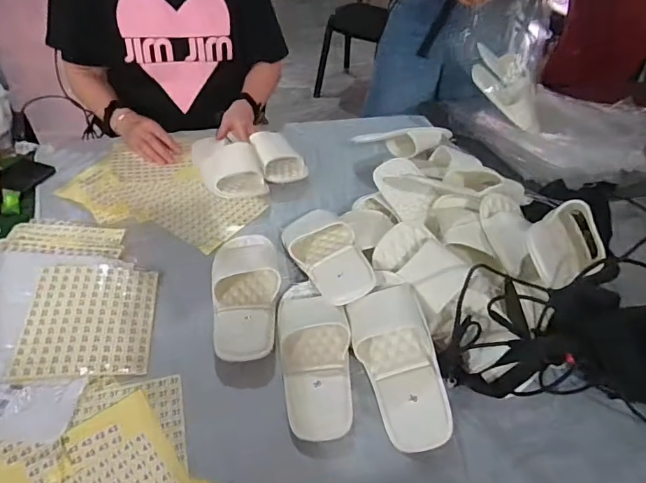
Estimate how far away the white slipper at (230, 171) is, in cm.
89.8
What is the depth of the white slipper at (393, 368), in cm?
58.5
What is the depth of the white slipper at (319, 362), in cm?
59.8
